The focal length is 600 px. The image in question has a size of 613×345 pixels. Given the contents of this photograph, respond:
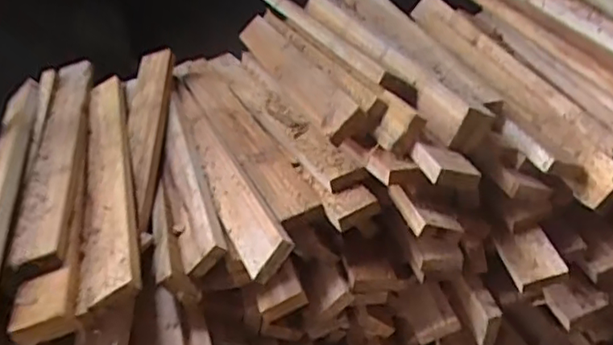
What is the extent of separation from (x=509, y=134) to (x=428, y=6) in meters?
0.452

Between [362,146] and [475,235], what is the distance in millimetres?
163

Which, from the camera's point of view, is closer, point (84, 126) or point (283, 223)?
point (283, 223)

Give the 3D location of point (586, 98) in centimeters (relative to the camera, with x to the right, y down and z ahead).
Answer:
(36.4, -9.6, 78.4)

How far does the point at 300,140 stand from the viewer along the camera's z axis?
0.797 m

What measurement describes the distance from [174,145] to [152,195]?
0.341ft

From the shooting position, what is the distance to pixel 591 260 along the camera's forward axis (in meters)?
0.689

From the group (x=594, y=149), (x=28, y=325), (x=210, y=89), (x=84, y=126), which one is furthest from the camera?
(x=210, y=89)

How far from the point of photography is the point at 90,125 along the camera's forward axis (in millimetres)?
928

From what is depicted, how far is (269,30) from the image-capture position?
42.32 inches

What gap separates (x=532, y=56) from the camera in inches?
36.82

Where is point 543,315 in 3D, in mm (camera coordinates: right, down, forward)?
(293, 178, 748)

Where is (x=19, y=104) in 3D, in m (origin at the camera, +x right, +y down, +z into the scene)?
(-0.456, -0.108, 0.959)

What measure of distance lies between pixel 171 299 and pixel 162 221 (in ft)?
0.372

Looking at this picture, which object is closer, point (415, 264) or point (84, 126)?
point (415, 264)

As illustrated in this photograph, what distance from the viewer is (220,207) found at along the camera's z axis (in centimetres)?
74.0

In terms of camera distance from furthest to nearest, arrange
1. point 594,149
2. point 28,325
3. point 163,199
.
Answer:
point 163,199, point 594,149, point 28,325

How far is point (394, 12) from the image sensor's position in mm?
1014

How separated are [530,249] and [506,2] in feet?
1.637

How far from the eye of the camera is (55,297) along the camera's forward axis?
0.589 metres

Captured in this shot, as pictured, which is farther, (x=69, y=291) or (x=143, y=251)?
(x=143, y=251)

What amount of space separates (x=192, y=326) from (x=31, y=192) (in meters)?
0.272

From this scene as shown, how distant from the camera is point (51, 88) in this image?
3.324 feet
